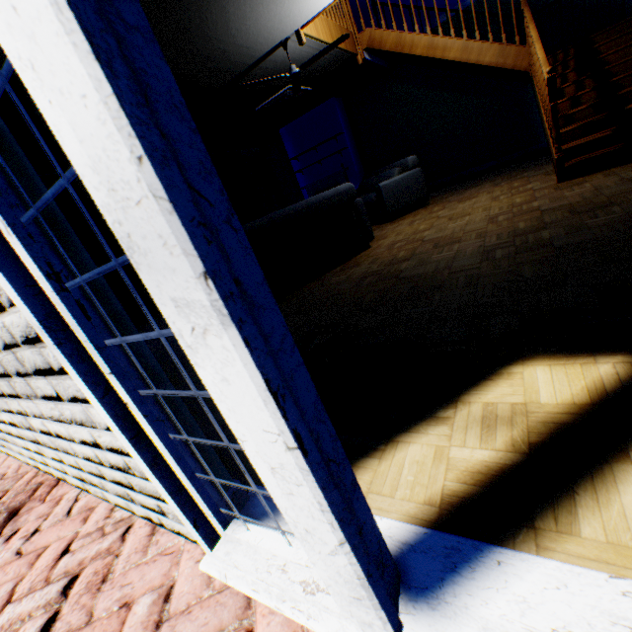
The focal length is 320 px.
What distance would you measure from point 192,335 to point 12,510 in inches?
107

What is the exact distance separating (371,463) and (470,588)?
50 centimetres

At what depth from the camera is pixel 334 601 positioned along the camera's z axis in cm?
84

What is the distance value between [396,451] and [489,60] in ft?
24.8

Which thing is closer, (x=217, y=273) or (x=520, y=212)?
(x=217, y=273)

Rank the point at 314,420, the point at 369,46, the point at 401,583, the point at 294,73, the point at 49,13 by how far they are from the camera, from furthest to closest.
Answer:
the point at 369,46
the point at 294,73
the point at 401,583
the point at 314,420
the point at 49,13

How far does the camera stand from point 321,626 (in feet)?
2.75

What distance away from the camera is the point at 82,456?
56.3 inches

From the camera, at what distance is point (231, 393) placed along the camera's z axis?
0.53m

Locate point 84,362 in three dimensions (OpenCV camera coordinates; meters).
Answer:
(-0.64, 0.13, 0.87)

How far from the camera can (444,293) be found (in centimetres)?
241

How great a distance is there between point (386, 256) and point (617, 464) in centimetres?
336

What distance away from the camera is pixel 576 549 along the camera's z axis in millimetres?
791

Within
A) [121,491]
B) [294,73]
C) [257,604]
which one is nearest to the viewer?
[257,604]

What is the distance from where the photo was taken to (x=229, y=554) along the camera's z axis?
108 cm

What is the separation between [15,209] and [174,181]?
64 centimetres

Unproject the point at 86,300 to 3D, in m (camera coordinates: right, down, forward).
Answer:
(-0.62, -0.04, 0.85)

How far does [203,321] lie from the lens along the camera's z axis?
47 centimetres

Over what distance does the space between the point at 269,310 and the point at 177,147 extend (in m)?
0.28

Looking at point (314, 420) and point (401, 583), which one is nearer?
point (314, 420)

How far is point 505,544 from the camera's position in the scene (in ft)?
2.80

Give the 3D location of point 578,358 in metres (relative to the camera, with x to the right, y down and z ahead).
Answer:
(1.11, 0.18, 1.34)

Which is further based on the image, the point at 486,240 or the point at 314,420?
the point at 486,240
